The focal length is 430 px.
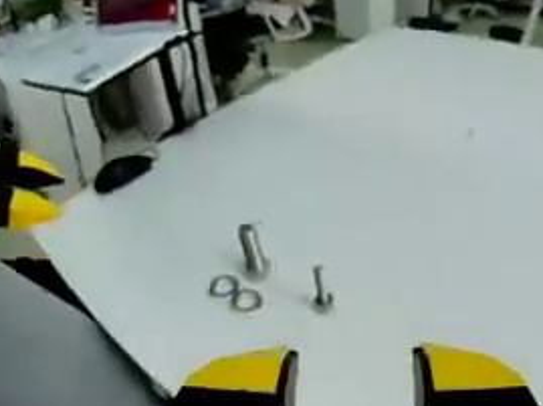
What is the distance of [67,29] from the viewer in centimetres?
269.7

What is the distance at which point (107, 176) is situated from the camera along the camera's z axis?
0.696m

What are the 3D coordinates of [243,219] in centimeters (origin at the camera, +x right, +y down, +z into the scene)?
(-3.8, 2.2, 57.1)

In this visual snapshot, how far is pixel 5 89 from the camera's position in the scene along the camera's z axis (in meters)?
1.805

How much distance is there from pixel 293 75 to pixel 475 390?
0.981 meters

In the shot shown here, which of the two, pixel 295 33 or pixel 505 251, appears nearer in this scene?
pixel 505 251

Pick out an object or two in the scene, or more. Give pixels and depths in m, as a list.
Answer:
- bolt [319, 289]: 0.411 m
- washers [235, 291]: 0.467 m
- stud [253, 249]: 0.458 m

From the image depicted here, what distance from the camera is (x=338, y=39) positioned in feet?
12.422

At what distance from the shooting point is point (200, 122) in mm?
855

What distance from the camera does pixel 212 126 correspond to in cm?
83.1

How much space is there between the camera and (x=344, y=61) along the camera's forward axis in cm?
103.5

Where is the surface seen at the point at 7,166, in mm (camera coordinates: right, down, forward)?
(-234, -25, 323)

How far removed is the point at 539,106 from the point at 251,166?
560 mm

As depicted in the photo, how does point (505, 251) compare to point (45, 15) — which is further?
point (45, 15)

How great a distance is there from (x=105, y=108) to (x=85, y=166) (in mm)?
631

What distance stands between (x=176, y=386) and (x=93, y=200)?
403mm

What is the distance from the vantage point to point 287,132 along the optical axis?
756 millimetres

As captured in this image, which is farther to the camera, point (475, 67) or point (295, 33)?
point (295, 33)
